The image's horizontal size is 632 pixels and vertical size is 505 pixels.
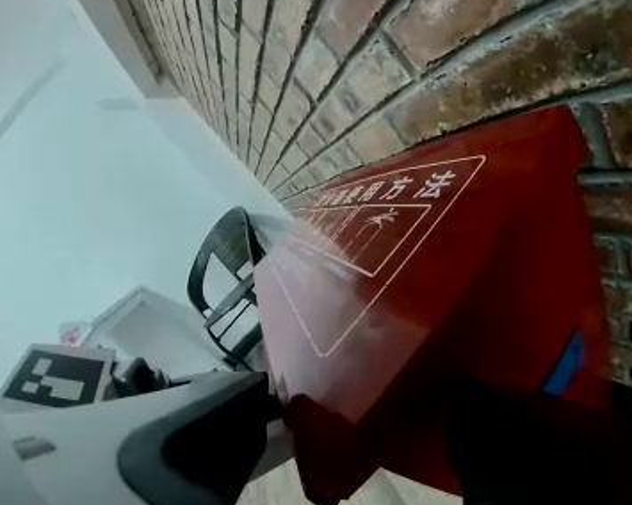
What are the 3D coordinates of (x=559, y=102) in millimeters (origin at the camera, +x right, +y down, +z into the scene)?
(150, -97, 113)

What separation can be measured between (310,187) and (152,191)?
1.09 metres

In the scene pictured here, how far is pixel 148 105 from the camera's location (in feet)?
4.12

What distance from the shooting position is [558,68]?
0.326 feet

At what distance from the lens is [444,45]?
5.97 inches

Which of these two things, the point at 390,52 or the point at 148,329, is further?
the point at 148,329

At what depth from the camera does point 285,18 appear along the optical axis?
255 mm

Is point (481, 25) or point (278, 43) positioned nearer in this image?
point (481, 25)

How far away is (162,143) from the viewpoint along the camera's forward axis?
1320 millimetres

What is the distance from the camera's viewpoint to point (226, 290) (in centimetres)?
152.2

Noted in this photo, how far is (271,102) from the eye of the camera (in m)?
0.48

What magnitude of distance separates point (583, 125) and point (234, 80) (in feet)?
2.07

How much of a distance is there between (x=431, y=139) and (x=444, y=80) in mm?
73

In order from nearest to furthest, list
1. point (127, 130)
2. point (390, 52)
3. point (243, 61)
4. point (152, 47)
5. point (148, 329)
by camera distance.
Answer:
1. point (390, 52)
2. point (243, 61)
3. point (152, 47)
4. point (127, 130)
5. point (148, 329)

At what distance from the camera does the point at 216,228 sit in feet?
4.69

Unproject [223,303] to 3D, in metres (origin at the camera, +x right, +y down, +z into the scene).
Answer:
(-0.446, 0.241, 1.266)

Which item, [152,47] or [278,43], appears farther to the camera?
[152,47]

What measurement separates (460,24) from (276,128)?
0.49 m

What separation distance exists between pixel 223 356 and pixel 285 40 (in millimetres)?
1712

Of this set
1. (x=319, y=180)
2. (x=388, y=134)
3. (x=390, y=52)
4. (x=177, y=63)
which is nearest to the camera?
(x=390, y=52)

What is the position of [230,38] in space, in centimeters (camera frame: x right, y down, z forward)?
(-16.0, -36.7, 38.9)

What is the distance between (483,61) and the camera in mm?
137

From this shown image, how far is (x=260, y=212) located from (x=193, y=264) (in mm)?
469
